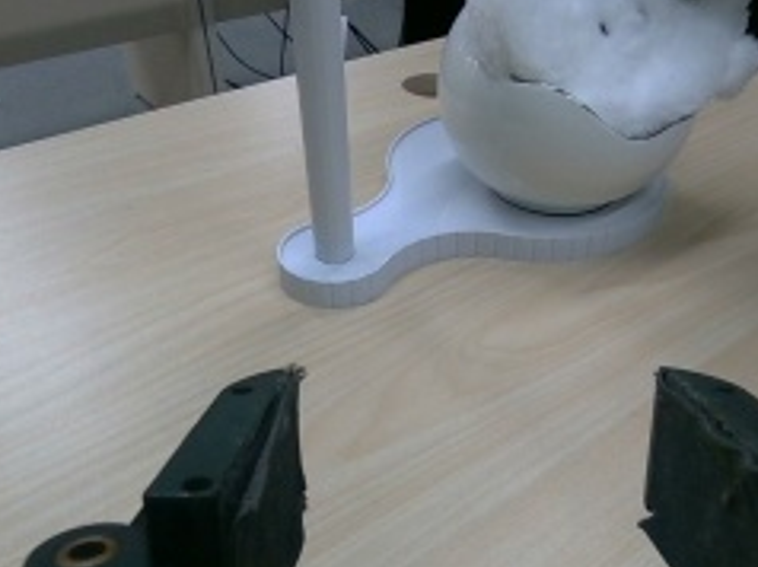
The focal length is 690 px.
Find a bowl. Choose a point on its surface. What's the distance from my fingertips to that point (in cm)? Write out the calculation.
Where the fingertips would meet: pixel (479, 415), depth ≈ 11.4 cm
Bowl: pixel (552, 144), depth ≈ 32.5 cm
Forward = object depth - fingertip depth = 32.5 - 11.4 = 21.1 cm
Right of the fingertips ≈ 5.2 cm
Down from the fingertips ≈ -11.3 cm
Distance = √(forward² + right² + down²) = √(21.1² + 5.2² + (-11.3)²) = 24.5 cm
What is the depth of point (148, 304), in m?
0.34
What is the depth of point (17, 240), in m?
0.37
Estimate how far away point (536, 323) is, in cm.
33.1
